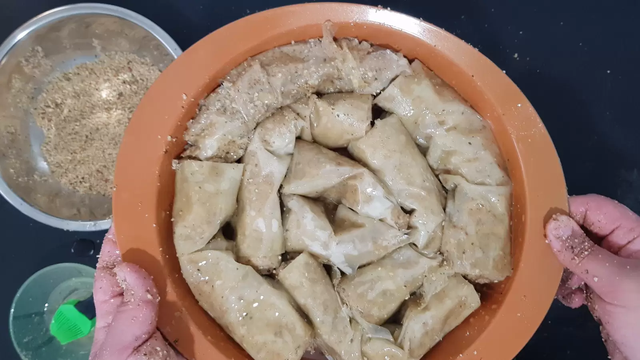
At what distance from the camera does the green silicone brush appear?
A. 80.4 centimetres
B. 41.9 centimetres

B

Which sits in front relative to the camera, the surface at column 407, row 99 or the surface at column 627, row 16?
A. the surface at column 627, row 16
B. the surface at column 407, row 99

B

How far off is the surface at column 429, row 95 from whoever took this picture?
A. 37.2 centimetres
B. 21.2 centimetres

A

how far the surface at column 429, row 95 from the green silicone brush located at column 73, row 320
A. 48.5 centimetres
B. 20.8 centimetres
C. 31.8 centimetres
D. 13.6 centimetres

C

